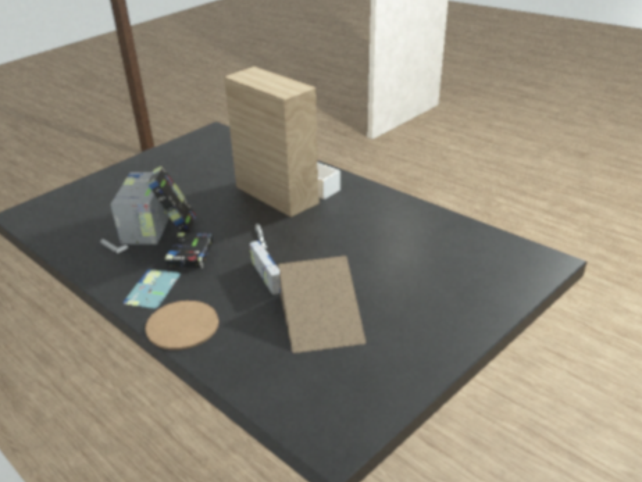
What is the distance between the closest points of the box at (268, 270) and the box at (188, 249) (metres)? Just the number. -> 0.075
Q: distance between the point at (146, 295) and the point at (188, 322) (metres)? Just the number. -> 0.101
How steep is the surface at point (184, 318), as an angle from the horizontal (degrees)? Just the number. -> 0
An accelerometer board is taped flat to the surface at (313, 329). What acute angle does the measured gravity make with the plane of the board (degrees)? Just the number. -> 67
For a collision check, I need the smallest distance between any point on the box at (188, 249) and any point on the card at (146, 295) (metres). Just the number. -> 0.015
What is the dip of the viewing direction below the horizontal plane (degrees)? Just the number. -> 33
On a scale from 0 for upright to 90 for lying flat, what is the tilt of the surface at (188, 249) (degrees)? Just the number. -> 90
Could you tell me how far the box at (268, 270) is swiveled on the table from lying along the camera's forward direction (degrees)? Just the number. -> 23
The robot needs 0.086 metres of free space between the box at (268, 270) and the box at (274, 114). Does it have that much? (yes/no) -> yes
